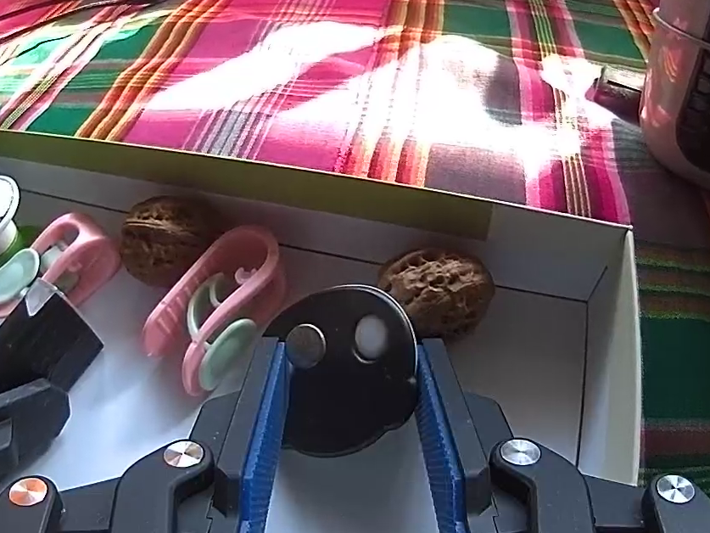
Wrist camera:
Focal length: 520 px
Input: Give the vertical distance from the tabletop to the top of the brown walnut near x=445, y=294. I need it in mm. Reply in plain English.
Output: Measured up from the tabletop, the highest point of the brown walnut near x=445, y=294 is at 29 mm.
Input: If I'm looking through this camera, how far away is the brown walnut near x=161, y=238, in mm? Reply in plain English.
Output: Looking through the camera, the brown walnut near x=161, y=238 is about 144 mm away.
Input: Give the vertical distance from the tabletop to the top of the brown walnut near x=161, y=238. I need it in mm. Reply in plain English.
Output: The top of the brown walnut near x=161, y=238 is 25 mm above the tabletop.
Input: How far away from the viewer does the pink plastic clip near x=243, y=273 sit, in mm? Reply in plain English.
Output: The distance from the camera to the pink plastic clip near x=243, y=273 is 139 mm.
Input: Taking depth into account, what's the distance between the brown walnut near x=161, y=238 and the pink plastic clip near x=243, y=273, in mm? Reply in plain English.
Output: The brown walnut near x=161, y=238 and the pink plastic clip near x=243, y=273 are 27 mm apart.
